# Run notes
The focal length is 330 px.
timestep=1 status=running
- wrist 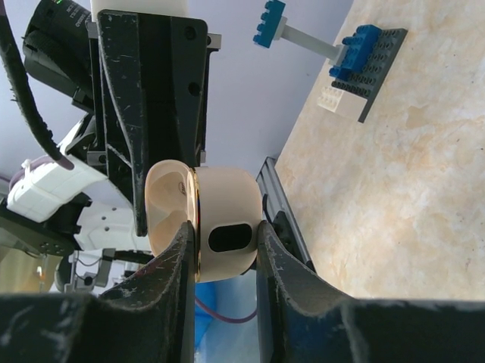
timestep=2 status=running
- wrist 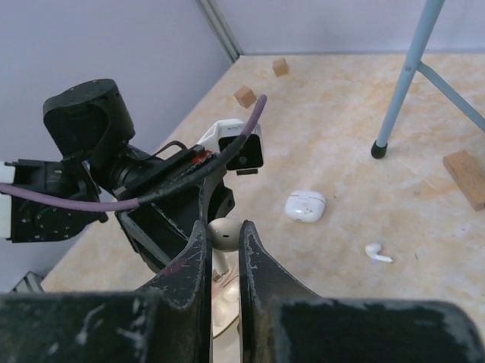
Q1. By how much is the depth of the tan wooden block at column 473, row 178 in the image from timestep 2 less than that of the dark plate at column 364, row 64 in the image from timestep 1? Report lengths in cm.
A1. 12

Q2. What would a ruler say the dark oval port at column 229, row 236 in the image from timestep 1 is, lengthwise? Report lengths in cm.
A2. 2

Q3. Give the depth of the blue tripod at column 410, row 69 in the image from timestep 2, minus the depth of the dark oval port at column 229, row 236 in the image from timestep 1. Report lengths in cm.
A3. 19

